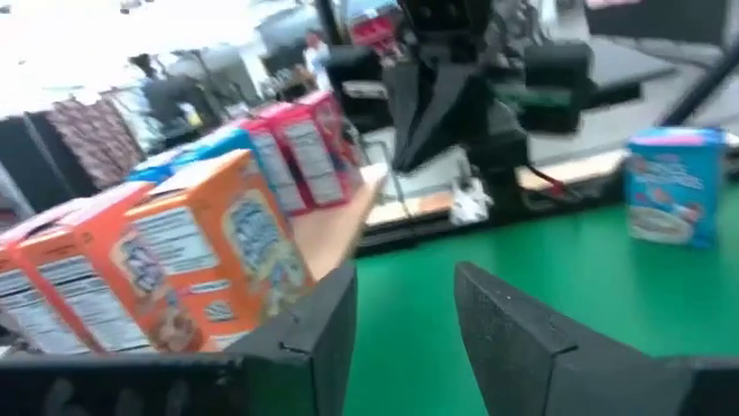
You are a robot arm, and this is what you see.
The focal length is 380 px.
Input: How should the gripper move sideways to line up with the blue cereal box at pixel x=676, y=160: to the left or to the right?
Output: right
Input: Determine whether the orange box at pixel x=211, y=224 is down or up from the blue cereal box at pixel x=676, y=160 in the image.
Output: down
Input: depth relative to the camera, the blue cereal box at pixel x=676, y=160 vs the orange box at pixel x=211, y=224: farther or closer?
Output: farther
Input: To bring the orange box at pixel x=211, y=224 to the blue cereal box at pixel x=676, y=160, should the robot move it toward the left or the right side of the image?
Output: right
